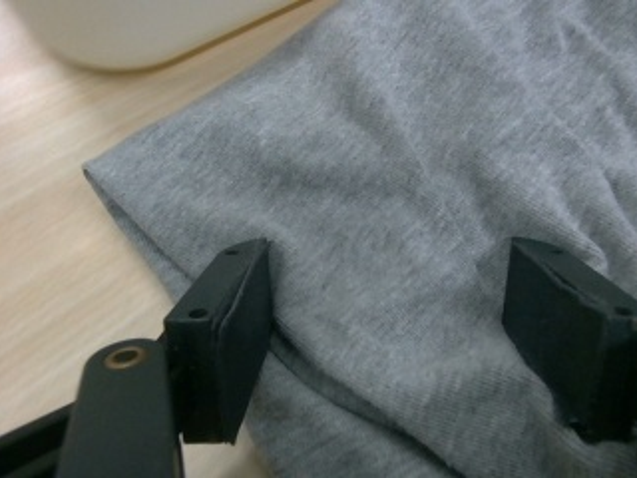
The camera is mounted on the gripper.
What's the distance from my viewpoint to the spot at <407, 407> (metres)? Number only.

0.082

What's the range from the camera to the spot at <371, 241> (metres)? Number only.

0.099

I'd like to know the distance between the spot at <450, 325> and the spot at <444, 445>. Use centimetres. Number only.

2.4

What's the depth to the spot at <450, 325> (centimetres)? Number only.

9.0

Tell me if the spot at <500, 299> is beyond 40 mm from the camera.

yes

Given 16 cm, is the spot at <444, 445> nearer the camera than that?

yes

